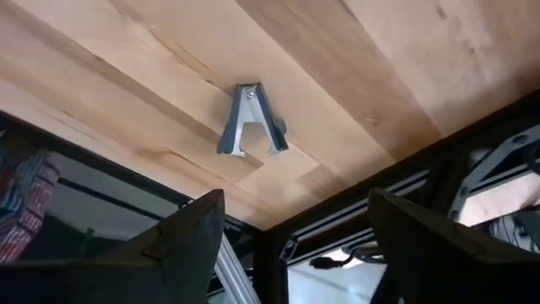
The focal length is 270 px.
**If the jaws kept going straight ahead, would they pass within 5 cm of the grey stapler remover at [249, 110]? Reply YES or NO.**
YES

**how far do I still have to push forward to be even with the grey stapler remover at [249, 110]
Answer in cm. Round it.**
Looks like 11 cm.

